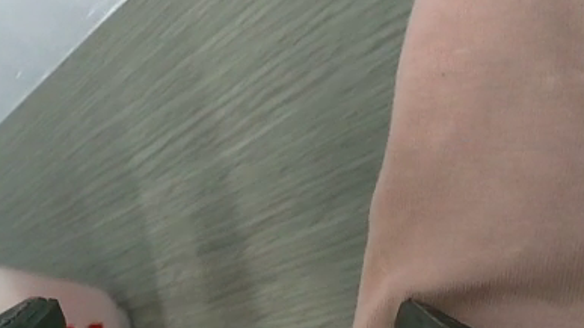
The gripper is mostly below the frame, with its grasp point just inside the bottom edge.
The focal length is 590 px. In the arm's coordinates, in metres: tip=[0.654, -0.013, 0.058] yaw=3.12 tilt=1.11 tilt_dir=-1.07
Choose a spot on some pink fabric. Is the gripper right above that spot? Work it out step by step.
Pink fabric: pixel (550, 207)
Spot straight below the gripper: (321, 304)
Offset right in the image ≈ 0.065 m
Offset up in the image ≈ 0.025 m
Image right, in the arm's axes = (cos(yaw), sin(yaw)) = (cos(3.12), sin(3.12)) = (-1.000, 0.022)
Image up, in the arm's axes = (-sin(yaw), cos(yaw)) = (-0.022, -1.000)
Move = offset right × image right + offset up × image up = 0.065 × (-1.000, 0.022) + 0.025 × (-0.022, -1.000) = (-0.066, -0.024) m
Goal = tip + move = (0.654, -0.013) + (-0.066, -0.024) = (0.588, -0.037) m
Length of the move = √((-0.066)² + (-0.024)²) = 0.070 m
Lined up (within 0.02 m)? 0.070 ≥ 0.02, so no
